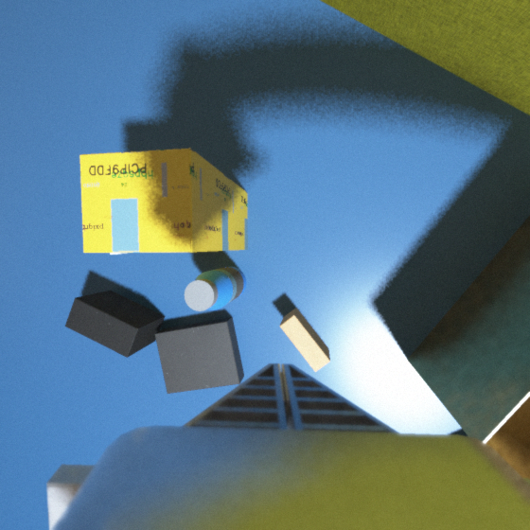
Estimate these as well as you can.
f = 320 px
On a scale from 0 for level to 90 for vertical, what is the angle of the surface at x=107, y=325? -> ~0 deg
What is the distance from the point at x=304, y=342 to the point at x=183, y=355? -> ~15.8 centimetres
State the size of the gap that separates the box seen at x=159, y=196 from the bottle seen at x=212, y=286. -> ~2.2 centimetres
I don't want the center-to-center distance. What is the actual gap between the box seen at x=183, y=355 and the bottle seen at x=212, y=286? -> ~2.4 centimetres
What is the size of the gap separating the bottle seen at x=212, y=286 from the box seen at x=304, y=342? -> ~6.1 centimetres
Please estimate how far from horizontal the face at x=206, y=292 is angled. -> ~1 deg
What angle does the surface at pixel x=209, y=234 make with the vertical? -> ~0 deg
